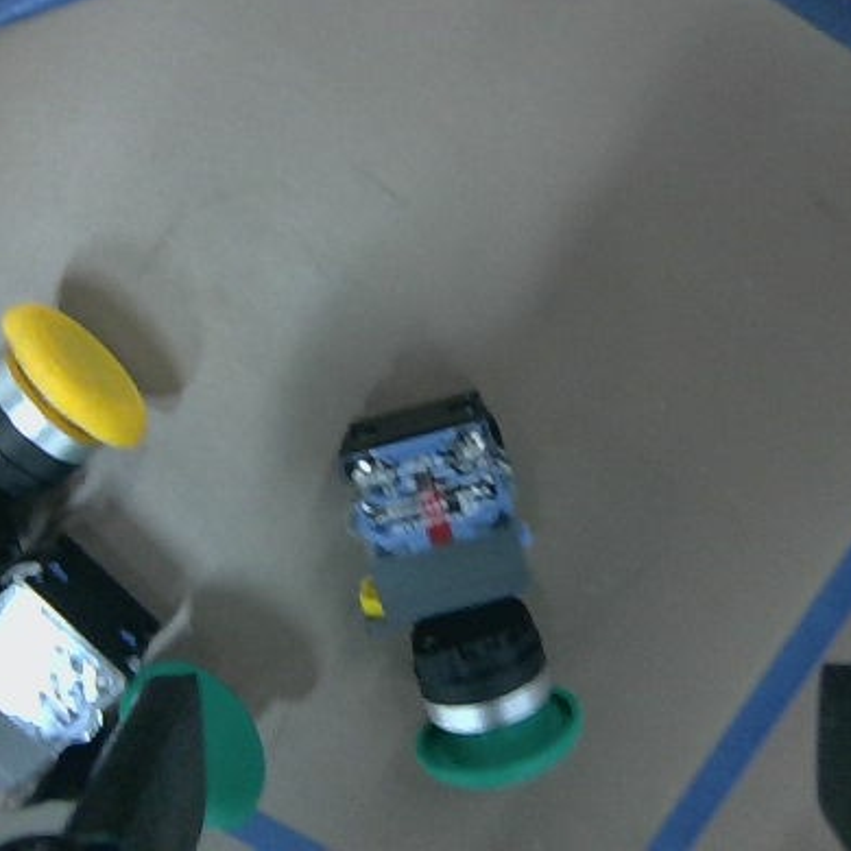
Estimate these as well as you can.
**Question:** Give the two-axis move, ignoring depth, that centers the gripper on the yellow button @ (70, 372).
**Answer:** 0.085 m left, 0.043 m up

**Question:** How far does the arm still need to advance before the fingertips are even with the yellow button @ (70, 372)?
**Answer:** 0.052 m

